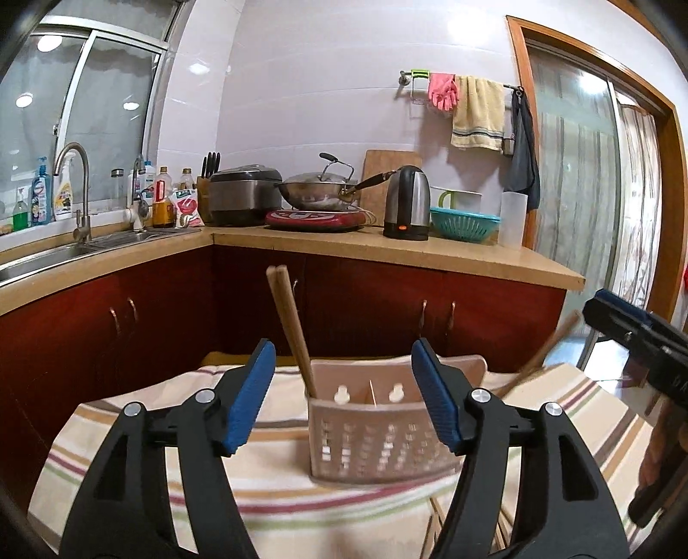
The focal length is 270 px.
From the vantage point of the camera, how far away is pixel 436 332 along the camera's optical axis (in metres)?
0.663

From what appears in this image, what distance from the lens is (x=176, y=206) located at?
912mm

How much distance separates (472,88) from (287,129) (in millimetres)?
939

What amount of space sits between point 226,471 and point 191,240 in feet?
2.235

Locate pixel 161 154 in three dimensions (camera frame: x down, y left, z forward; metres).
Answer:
(-0.632, 0.938, 1.013)

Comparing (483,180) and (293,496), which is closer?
(293,496)

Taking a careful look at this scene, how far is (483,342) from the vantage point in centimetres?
63.7

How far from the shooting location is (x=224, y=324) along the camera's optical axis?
90.1cm

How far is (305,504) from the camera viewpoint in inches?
8.17

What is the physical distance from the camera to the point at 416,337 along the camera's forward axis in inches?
26.76

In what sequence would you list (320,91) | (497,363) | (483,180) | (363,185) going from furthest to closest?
1. (320,91)
2. (483,180)
3. (363,185)
4. (497,363)

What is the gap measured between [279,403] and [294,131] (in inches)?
50.58

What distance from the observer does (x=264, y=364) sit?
0.105 metres

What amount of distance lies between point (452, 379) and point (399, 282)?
0.587 metres

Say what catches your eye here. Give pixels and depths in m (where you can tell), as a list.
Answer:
- sink (55,254)
- cloth stand red cabinets (366,301): 0.703 m
- striped cloth (266,482): 0.230 m
- wooden counter (430,250): 0.656 m
- kettle (406,202): 0.750 m
- beige perforated utensil holder (379,434): 0.203 m

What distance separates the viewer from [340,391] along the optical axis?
256mm

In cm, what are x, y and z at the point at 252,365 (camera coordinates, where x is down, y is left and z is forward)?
(3.4, 3.5, 9.4)

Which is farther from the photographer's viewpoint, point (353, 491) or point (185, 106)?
point (185, 106)
